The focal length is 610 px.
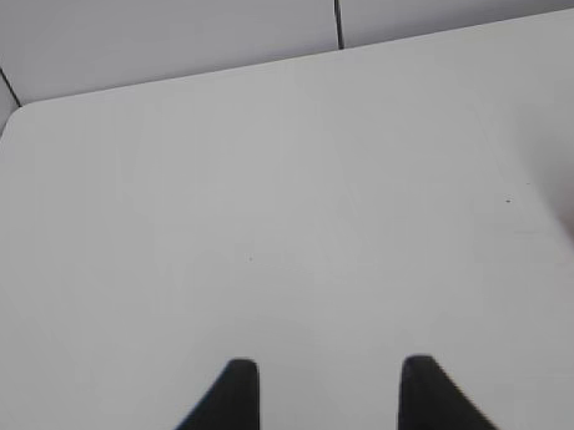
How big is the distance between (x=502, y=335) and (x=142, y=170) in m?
0.359

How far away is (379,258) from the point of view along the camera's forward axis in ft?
1.506

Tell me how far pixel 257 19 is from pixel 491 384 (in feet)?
1.519

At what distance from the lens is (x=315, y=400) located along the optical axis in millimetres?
382

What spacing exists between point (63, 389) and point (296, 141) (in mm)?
294

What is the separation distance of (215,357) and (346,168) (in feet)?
0.691

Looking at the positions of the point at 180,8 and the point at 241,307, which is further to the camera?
the point at 180,8

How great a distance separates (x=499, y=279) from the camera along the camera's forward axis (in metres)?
0.427

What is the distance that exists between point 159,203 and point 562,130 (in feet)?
1.184

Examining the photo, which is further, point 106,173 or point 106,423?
point 106,173

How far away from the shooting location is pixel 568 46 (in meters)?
0.628

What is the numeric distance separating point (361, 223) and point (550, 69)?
0.910 ft

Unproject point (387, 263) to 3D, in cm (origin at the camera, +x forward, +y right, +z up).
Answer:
(45.5, 7.5, -3.6)

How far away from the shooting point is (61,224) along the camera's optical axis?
548 mm

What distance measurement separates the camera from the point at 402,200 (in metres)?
0.502

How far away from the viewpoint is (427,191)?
50.4 centimetres

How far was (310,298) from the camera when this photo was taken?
0.442m

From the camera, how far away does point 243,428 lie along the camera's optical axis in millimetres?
98

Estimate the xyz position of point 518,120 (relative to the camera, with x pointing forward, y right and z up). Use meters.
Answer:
(0.553, 0.211, 0.086)

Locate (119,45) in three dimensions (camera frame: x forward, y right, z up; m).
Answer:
(0.682, -0.182, 0.184)
